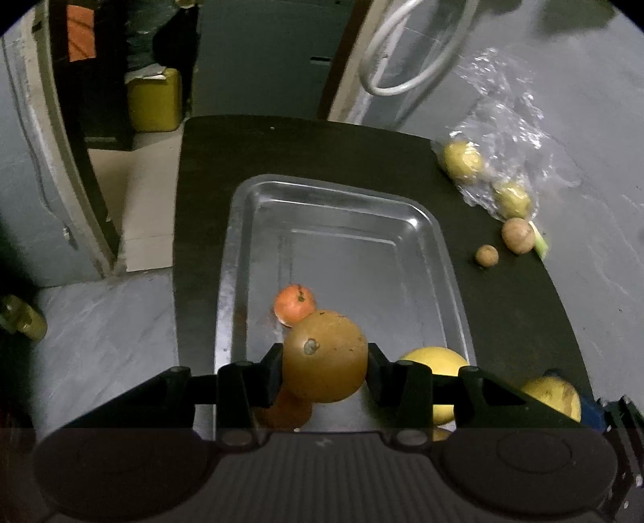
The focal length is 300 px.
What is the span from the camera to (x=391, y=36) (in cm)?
45.7

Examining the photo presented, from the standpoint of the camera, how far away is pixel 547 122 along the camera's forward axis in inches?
12.22

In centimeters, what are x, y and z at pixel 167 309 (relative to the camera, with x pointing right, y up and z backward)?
(-52.9, -10.7, -89.6)

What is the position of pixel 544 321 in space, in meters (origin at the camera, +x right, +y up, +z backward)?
(0.282, -0.056, -0.304)

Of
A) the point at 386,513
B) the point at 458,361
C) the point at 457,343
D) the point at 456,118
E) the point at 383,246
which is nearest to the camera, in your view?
the point at 386,513

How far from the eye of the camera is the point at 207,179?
256 mm

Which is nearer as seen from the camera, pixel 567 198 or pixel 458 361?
pixel 458 361

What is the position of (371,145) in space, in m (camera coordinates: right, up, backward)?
(0.060, 0.173, -0.361)

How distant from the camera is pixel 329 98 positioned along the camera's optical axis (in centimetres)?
67.0

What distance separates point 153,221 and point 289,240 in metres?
1.028

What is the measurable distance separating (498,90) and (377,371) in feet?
1.368

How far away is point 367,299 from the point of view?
242mm

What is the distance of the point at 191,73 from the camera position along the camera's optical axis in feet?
3.525

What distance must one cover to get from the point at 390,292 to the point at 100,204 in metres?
0.937

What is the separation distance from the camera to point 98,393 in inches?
26.78

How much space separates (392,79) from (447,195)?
0.392m

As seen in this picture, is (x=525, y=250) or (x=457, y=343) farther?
(x=525, y=250)

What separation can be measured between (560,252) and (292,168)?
0.394 m

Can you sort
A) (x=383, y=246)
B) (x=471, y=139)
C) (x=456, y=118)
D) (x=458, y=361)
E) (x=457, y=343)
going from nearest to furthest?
1. (x=458, y=361)
2. (x=457, y=343)
3. (x=383, y=246)
4. (x=471, y=139)
5. (x=456, y=118)

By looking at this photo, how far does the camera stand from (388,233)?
0.286 m

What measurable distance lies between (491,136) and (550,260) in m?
0.207

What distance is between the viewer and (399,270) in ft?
0.878

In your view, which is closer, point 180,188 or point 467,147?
point 180,188
